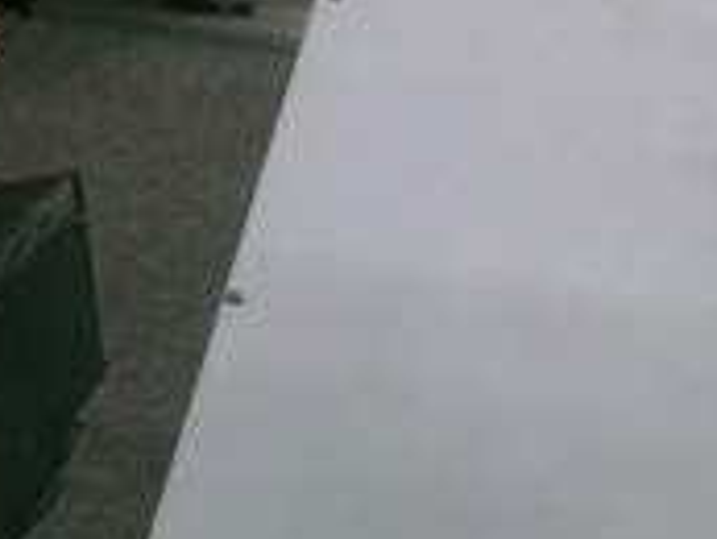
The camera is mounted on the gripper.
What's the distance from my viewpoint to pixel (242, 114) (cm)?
124.4

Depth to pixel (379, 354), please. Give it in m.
0.199

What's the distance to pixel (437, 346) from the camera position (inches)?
7.9

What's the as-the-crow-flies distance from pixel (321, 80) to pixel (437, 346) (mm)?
97

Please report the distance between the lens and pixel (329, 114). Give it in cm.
25.0

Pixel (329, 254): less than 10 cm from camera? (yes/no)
no

